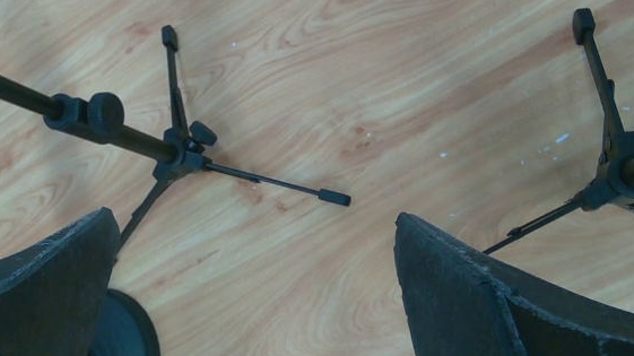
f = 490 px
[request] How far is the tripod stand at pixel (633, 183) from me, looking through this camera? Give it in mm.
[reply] 201
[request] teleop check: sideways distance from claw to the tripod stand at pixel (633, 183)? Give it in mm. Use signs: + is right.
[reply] +158
